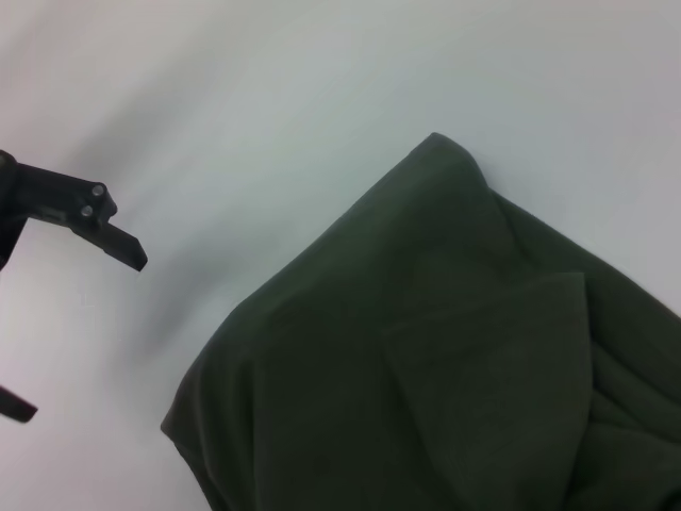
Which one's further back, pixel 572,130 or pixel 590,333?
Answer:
Pixel 572,130
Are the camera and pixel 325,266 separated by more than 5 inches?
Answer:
Yes
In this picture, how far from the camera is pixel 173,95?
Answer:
~19 inches
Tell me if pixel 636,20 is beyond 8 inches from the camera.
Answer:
Yes
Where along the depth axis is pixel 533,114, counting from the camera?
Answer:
~15 inches
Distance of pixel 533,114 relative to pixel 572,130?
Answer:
~1 inch
